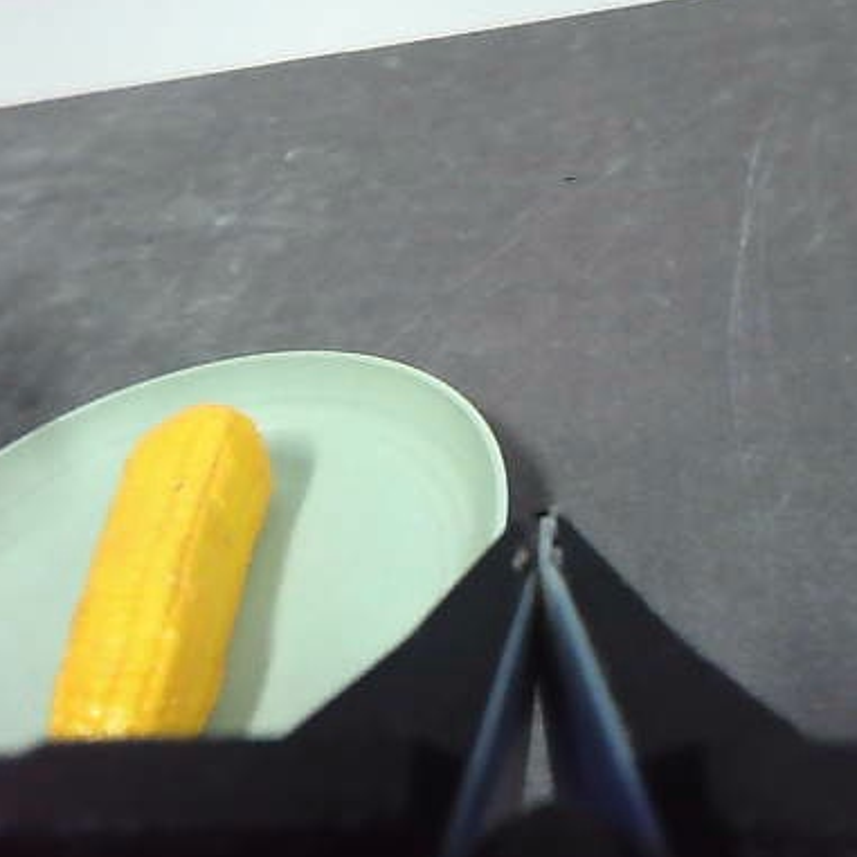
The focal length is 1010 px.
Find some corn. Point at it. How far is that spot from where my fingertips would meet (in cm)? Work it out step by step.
Where the fingertips would meet: pixel (538, 543), depth ≈ 13.4 cm
Corn: pixel (145, 664), depth ≈ 24.2 cm
Forward = object depth − fingertip depth = 24.2 − 13.4 = 10.8 cm
Right of the fingertips ≈ -9.4 cm
Down from the fingertips ≈ 5.0 cm
Straight-line distance = √(forward² + right² + down²) = √(10.8² + (-9.4)² + 5.0²) = 15.2 cm
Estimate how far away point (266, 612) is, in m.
0.29
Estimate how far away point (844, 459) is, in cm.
31.0
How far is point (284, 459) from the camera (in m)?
0.35
